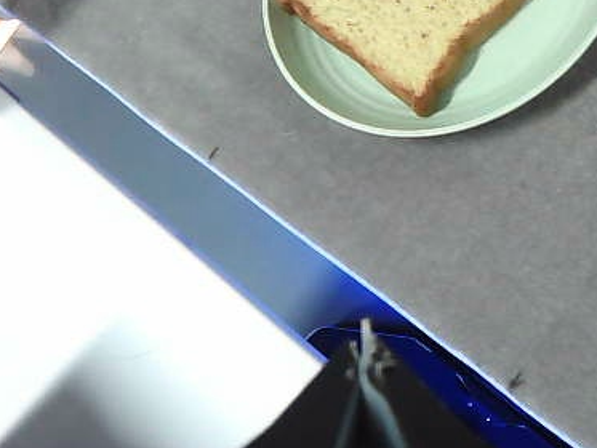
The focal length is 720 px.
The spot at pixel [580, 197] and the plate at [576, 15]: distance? About 9.6 cm.
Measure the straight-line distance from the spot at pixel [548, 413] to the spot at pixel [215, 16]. About 30.9 cm.
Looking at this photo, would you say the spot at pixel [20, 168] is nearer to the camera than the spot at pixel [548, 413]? Nope.
